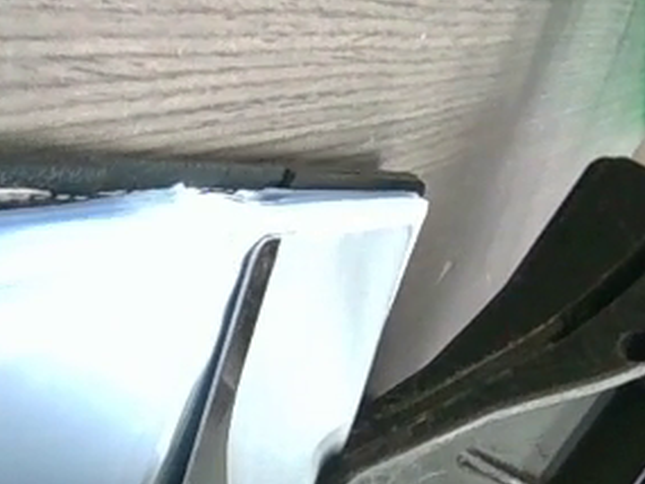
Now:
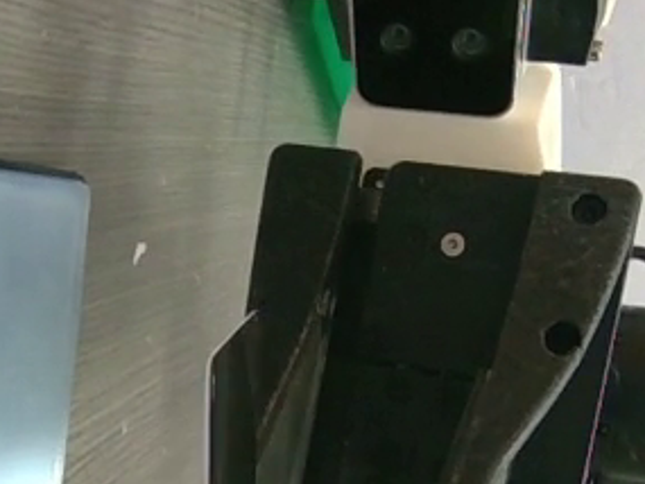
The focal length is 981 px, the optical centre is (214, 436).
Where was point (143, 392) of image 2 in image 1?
hidden
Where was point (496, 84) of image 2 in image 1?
moved
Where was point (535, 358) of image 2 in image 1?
moved
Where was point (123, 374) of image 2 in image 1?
hidden
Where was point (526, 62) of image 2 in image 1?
moved
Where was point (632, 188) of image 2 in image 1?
moved
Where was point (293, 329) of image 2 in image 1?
moved
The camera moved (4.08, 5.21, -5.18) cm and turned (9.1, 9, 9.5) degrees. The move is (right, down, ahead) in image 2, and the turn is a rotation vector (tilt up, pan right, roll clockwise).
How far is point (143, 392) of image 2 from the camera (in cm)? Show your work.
In image 1: hidden, so can't triangulate
Estimated depth ~ 35.8 cm
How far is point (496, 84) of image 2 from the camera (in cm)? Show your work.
In image 1: it moved, so can't triangulate
Estimated depth ~ 24.1 cm
